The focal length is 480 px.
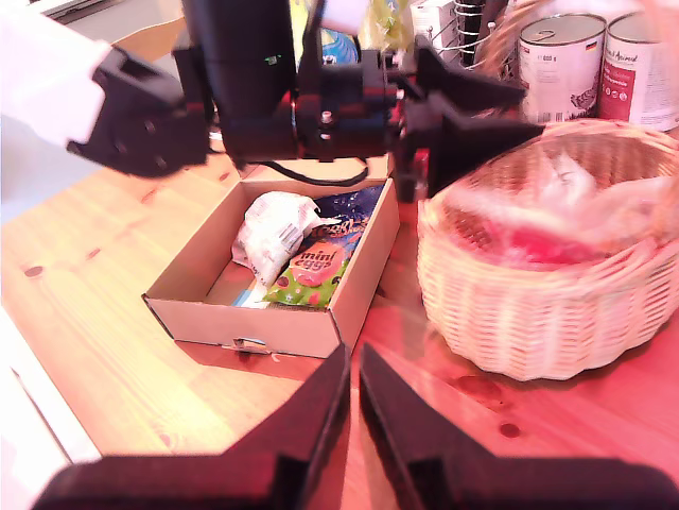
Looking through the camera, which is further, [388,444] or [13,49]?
[13,49]

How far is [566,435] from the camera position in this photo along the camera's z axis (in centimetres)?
33.6

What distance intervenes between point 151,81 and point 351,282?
0.22 m

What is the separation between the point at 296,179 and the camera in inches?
22.71

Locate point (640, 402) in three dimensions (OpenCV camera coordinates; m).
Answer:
(0.208, 0.102, 0.342)

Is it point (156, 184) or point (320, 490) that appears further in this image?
point (156, 184)

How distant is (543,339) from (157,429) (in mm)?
321

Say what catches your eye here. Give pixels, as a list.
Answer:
- red crinkly packet [530,242]

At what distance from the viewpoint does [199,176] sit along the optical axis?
2.490 ft

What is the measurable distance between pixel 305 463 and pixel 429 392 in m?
0.33

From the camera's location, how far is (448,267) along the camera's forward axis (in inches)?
13.36

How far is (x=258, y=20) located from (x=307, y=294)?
0.882ft

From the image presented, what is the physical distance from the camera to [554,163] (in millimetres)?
419

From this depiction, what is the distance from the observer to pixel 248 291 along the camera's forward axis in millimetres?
518

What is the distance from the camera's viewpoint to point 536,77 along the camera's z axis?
2.026 ft

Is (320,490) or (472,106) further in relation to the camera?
(472,106)

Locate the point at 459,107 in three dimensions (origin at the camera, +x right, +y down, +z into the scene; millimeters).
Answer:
(81, -107, 343)

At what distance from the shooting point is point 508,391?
370mm
